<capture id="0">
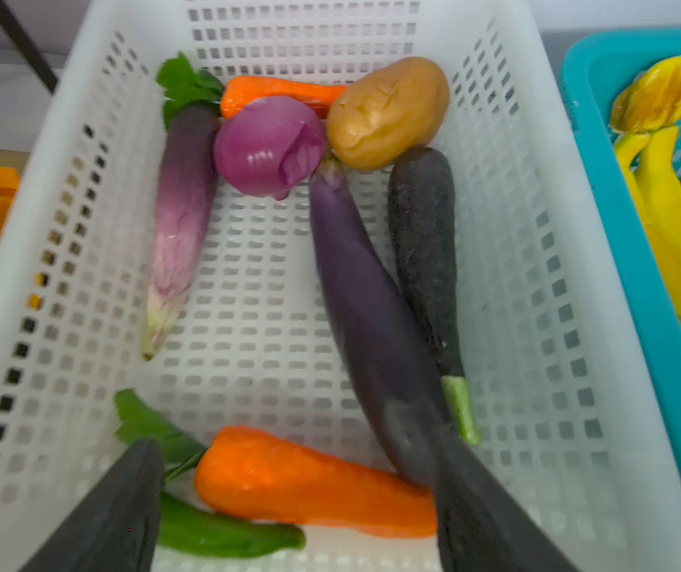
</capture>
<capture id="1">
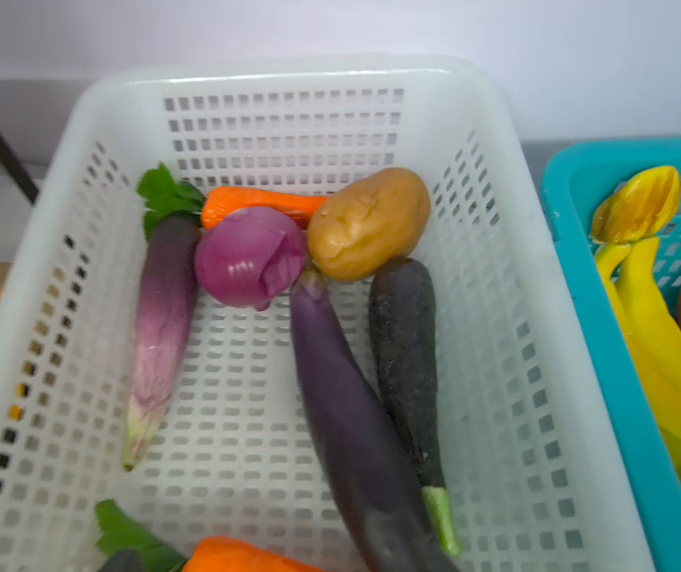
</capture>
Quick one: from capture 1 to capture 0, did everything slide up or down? Up
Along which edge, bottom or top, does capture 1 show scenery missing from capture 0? Top
